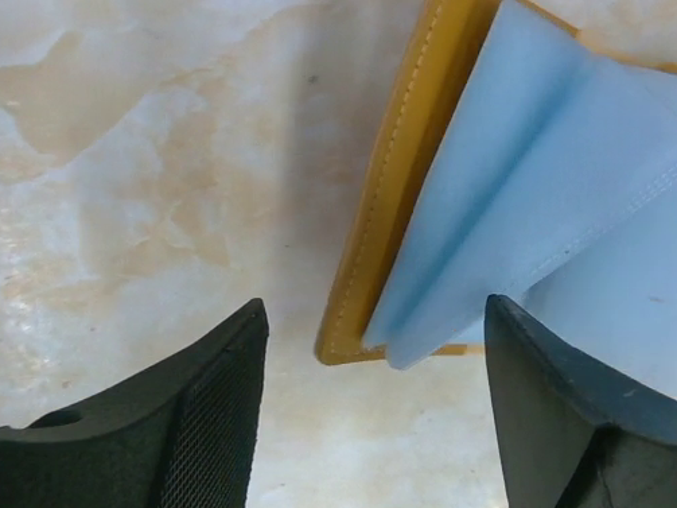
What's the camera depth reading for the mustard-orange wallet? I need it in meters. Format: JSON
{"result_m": 0.144}
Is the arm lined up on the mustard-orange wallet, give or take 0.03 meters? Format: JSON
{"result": false}
